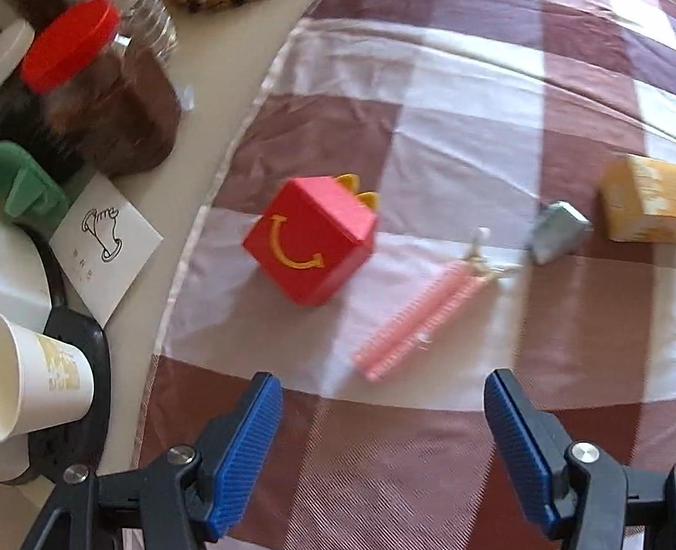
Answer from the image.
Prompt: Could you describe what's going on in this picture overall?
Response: Two gripper fingers with blue pads reach over a table covered by a checked cloth. A small red box with a yellow smile, a pink item, a small grey object and a yellowish box are spread out on the cloth. Along the left side are a jar with a red lid, a paper cup and a card with a hand drawing.

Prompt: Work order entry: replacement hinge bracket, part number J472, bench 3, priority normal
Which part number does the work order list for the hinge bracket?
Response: J472

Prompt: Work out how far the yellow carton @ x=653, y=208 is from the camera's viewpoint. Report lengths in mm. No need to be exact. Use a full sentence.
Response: Looking through the camera, the yellow carton @ x=653, y=208 is about 179 mm away.

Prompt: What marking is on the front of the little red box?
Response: A yellow smile

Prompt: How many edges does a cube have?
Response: A cube has twelve edges.

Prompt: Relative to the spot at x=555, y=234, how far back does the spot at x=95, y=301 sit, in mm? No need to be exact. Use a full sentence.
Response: The depth of the spot at x=95, y=301 minus the depth of the spot at x=555, y=234 comes out to 37 mm.

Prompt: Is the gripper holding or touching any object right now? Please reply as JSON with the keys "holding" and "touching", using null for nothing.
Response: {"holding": null, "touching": null}

